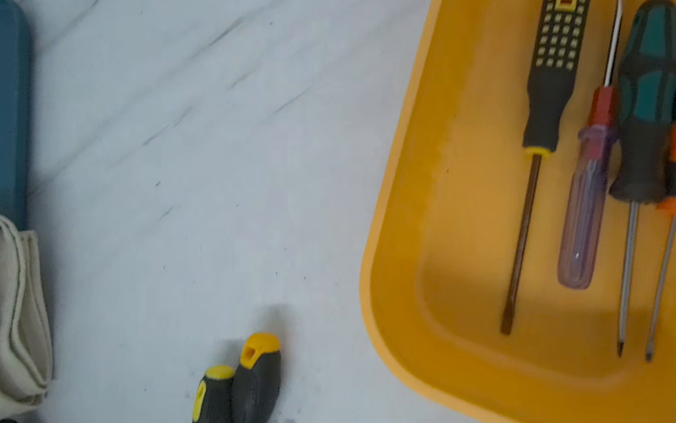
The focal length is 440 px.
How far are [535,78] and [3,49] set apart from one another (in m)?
0.419

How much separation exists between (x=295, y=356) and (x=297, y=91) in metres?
0.165

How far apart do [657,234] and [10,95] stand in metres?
0.478

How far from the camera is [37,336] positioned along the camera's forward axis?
354 millimetres

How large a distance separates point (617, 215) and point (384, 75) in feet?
0.541

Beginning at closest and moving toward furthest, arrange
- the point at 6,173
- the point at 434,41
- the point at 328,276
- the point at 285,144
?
the point at 434,41, the point at 328,276, the point at 285,144, the point at 6,173

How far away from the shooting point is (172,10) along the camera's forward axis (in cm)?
36.2

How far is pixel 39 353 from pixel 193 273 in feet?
0.416

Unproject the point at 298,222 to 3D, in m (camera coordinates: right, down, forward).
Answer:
(-0.024, 0.007, 0.301)

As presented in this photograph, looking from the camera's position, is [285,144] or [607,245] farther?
[285,144]

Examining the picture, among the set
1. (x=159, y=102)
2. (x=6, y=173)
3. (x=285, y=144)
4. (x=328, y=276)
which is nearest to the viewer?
(x=328, y=276)

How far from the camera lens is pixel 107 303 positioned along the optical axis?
1.150 ft

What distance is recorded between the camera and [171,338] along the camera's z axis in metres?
0.327

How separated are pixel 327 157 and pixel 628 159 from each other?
7.10 inches

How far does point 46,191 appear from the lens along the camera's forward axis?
38.5 cm

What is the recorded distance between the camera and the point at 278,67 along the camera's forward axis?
32.1cm

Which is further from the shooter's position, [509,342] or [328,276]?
[328,276]

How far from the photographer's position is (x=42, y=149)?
1.285ft

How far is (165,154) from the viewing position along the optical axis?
0.348 metres

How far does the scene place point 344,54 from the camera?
0.994 ft

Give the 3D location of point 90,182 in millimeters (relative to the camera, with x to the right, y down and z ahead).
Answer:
(-179, -20, 370)

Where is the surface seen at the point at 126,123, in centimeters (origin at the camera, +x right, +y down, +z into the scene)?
(-15.2, -6.0, 36.4)
